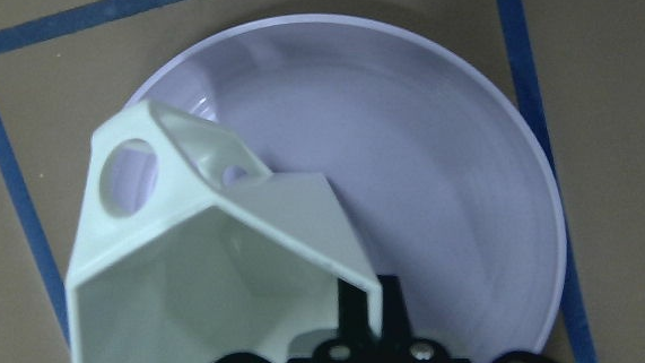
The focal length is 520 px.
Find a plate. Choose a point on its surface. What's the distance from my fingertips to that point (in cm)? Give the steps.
Where the fingertips would meet: at (373, 300), depth ≈ 16.0 cm
Plate: at (434, 164), depth ≈ 22.5 cm
Ahead = object depth - fingertip depth = 22.5 - 16.0 = 6.5 cm
Right of the fingertips ≈ 3.1 cm
Down from the fingertips ≈ -3.5 cm
Straight-line distance = √(ahead² + right² + down²) = √(6.5² + 3.1² + (-3.5)²) = 8.0 cm
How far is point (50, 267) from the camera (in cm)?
25.5
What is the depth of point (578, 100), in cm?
22.0
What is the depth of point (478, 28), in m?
0.218
